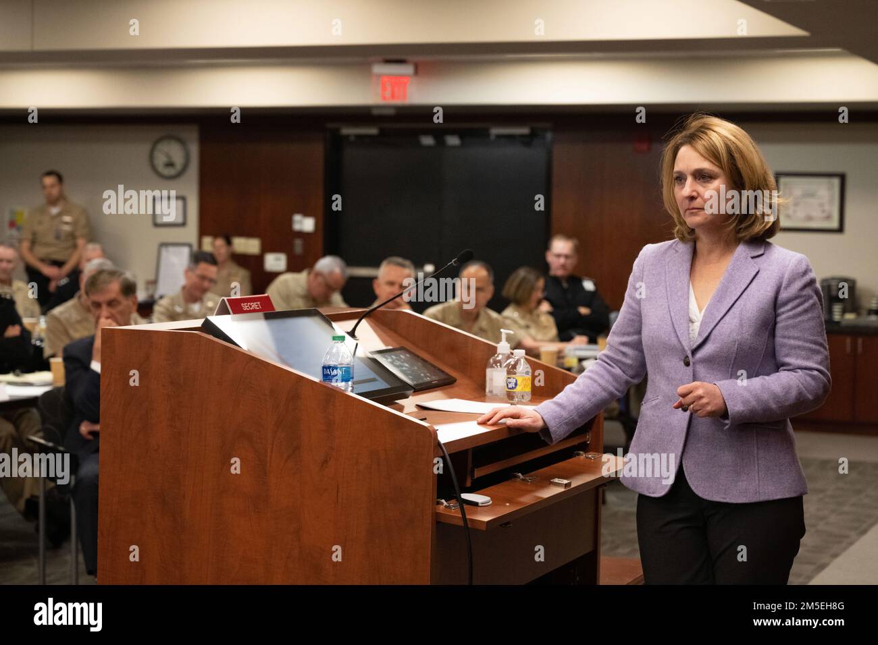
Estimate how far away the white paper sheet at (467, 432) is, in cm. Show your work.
Edges: (438, 439), (492, 427)
Physical size ≈ 13.4 cm
Size in the image = √((492 - 438)² + (439 - 427)²) = 55 px
Focal length ≈ 980 px
Distance = focal length · physical size / size in the image = 980 · 13.4 / 55 = 238.8 cm
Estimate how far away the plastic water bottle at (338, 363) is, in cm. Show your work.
Edges: (339, 334), (336, 387)
Physical size ≈ 13.3 cm
Size in the image = √((339 - 336)² + (387 - 334)²) = 53 px
Distance = focal length · physical size / size in the image = 980 · 13.3 / 53 = 245.9 cm
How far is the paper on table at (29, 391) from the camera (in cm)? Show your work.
Edges: (0, 387), (50, 388)
Physical size ≈ 21.6 cm
Size in the image = √((50 - 0)² + (388 - 387)²) = 50 px
Distance = focal length · physical size / size in the image = 980 · 21.6 / 50 = 423.4 cm
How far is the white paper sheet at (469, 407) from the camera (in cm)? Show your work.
Edges: (416, 404), (510, 406)
Physical size ≈ 25.8 cm
Size in the image = √((510 - 416)² + (406 - 404)²) = 94 px
Distance = focal length · physical size / size in the image = 980 · 25.8 / 94 = 269.0 cm
